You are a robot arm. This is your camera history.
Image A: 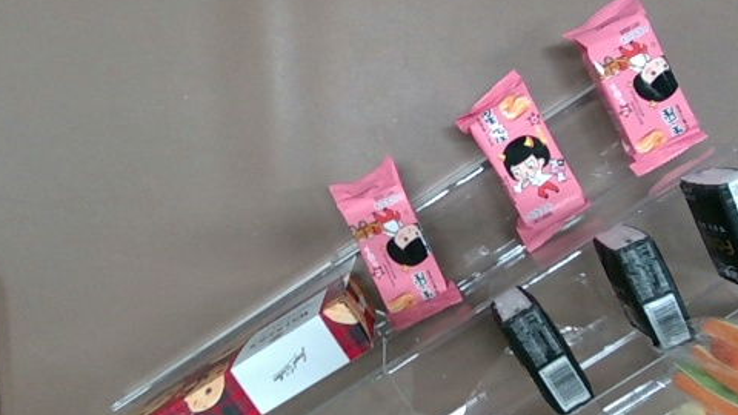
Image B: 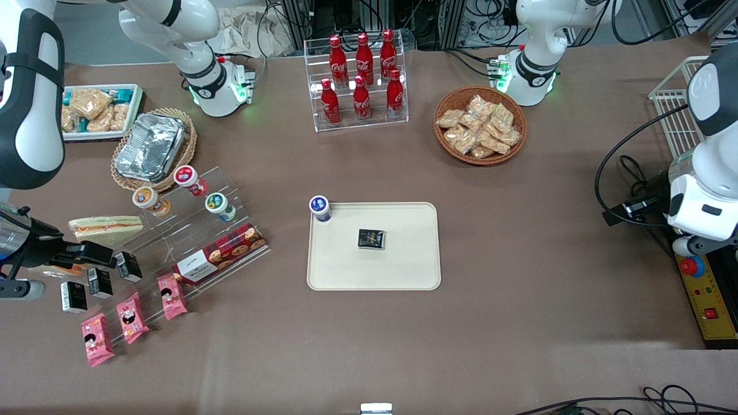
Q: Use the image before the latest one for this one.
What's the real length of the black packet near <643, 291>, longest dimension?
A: About 8.1 cm.
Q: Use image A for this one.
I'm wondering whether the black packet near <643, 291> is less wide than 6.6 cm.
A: Yes
